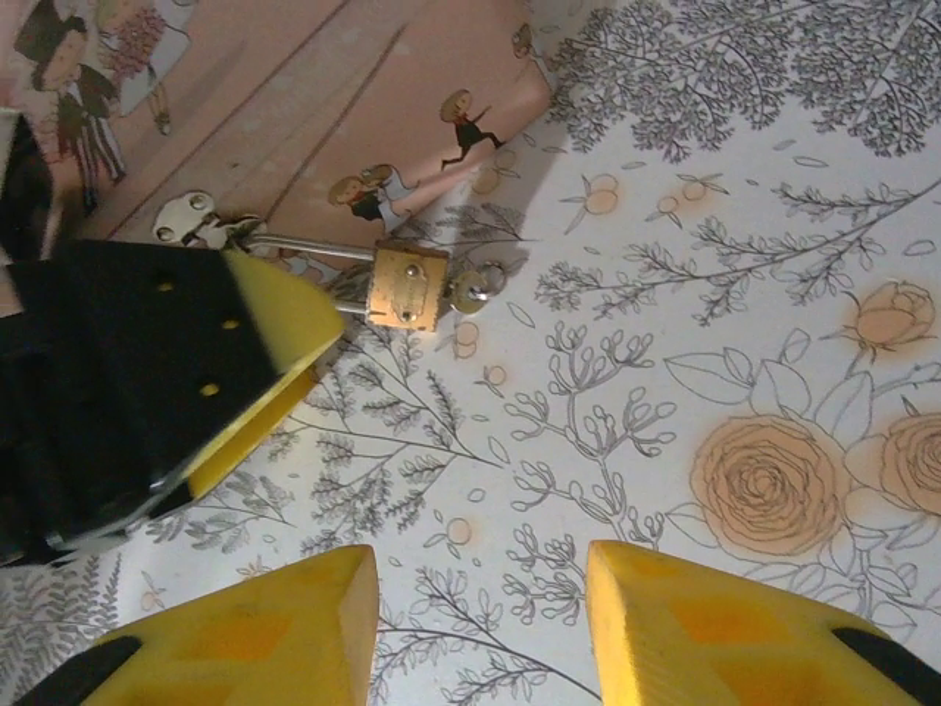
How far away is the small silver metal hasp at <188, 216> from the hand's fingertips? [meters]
around 0.151 meters
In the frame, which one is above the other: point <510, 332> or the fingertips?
point <510, 332>
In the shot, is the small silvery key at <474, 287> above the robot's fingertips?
yes
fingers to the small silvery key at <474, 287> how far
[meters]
around 0.134 meters
